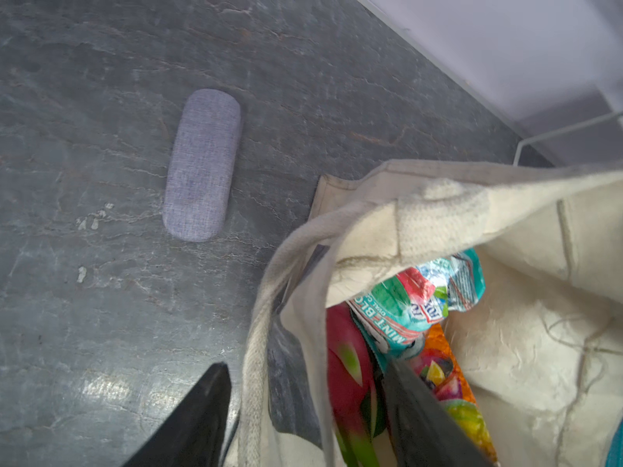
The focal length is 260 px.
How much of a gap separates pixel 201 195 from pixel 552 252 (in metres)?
0.292

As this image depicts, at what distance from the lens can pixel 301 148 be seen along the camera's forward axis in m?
0.356

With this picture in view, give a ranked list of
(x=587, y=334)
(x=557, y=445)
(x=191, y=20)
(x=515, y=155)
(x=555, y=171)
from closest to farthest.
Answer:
(x=555, y=171)
(x=587, y=334)
(x=557, y=445)
(x=191, y=20)
(x=515, y=155)

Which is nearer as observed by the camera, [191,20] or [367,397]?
[367,397]

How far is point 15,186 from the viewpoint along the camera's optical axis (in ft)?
0.776

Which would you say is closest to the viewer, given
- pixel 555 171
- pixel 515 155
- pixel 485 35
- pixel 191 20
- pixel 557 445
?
pixel 555 171

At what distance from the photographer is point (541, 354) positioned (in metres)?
0.252

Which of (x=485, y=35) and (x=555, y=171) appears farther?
(x=485, y=35)

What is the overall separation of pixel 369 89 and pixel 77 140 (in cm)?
38.0

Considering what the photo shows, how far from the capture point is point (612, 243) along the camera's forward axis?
0.152m

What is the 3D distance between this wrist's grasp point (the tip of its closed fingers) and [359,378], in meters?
0.161

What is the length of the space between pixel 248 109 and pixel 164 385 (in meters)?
0.314

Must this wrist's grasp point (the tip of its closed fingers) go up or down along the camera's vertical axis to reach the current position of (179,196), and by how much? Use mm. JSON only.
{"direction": "up", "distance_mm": 85}

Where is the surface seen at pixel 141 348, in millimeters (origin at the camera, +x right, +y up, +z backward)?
(-180, -113, -271)

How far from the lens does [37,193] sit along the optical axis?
24.3cm

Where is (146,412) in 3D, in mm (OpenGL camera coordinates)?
(-173, -175, -270)

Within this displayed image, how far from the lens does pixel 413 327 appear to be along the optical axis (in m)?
0.246

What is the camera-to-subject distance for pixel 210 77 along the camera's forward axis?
313 millimetres

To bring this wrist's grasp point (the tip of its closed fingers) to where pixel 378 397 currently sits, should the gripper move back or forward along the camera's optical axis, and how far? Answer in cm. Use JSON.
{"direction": "forward", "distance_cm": 17.5}

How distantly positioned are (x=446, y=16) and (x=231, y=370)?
587mm

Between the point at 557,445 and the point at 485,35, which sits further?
the point at 485,35

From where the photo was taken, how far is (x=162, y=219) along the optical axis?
0.266 meters

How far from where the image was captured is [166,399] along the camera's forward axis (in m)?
0.278

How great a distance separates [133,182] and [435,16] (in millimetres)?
511

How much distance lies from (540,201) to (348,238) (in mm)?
79

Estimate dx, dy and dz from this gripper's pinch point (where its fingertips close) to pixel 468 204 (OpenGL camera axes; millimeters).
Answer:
(65, 61, -10)

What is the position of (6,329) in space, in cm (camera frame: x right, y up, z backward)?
(-27.8, -8.2, -23.0)
